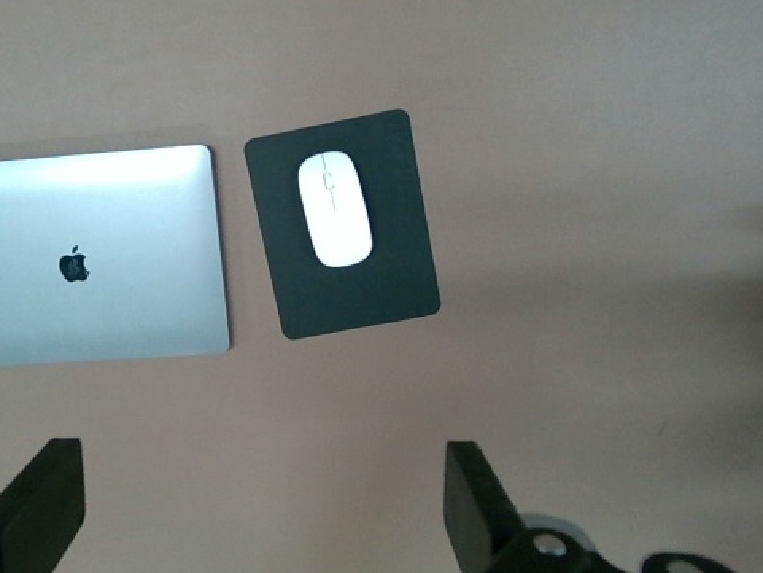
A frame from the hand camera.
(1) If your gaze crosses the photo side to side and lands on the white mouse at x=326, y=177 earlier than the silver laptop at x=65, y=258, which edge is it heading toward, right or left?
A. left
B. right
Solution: A
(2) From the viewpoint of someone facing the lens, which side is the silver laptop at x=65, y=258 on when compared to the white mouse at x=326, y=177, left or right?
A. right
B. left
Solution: A
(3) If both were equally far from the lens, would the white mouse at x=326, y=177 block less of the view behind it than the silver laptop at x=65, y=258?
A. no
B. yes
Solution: B
